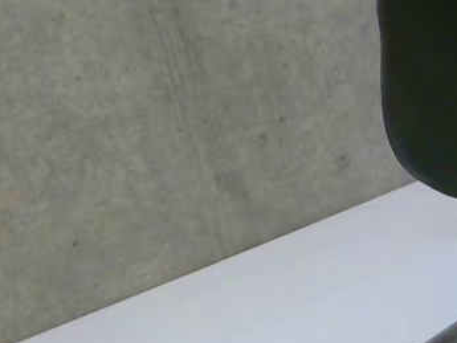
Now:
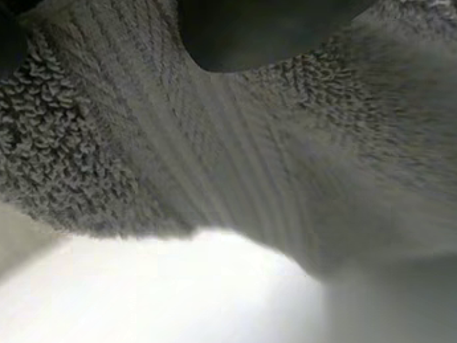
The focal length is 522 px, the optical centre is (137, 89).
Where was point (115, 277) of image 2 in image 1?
out of view
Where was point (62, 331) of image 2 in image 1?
out of view
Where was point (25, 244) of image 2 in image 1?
out of view
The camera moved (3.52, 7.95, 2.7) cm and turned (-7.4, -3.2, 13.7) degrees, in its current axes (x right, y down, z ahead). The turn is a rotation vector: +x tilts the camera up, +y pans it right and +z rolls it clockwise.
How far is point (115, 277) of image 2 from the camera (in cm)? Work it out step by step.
Match in image 1: out of view, so can't triangulate
Depth by eye ≈ 54.5 cm
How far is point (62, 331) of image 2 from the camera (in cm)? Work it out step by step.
Match in image 1: out of view, so can't triangulate
Depth by eye ≈ 50.3 cm
